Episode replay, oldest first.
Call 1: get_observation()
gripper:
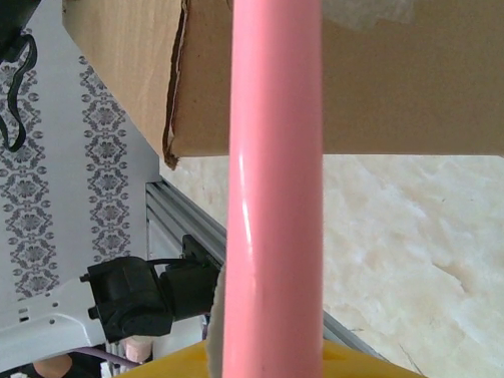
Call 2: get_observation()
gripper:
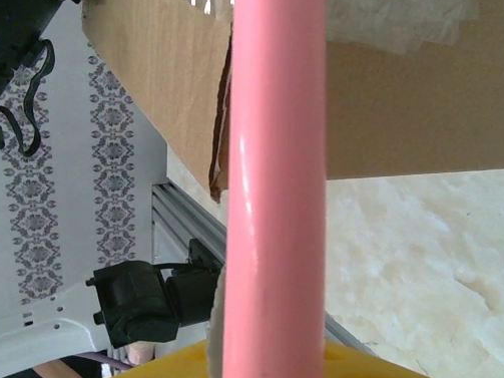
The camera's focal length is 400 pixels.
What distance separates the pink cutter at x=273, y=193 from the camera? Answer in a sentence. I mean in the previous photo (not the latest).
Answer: The image puts the pink cutter at x=273, y=193 at a depth of 4.8 centimetres.
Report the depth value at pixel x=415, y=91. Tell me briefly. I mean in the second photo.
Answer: Pixel x=415, y=91 sits 12.2 centimetres from the camera.
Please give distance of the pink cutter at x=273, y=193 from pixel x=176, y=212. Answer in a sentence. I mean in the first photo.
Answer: Measured point to point, the pink cutter at x=273, y=193 and pixel x=176, y=212 are 59.1 centimetres apart.
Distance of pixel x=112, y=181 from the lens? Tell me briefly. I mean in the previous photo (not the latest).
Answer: The camera sees pixel x=112, y=181 at a depth of 72.5 centimetres.
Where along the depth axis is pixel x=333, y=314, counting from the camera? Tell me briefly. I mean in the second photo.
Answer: The distance from the camera to pixel x=333, y=314 is 31.5 centimetres.
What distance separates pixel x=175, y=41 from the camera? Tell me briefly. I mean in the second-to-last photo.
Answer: The camera sees pixel x=175, y=41 at a depth of 9.2 centimetres.
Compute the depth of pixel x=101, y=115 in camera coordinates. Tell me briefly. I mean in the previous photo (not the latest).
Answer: In camera coordinates, pixel x=101, y=115 has a depth of 68.4 centimetres.
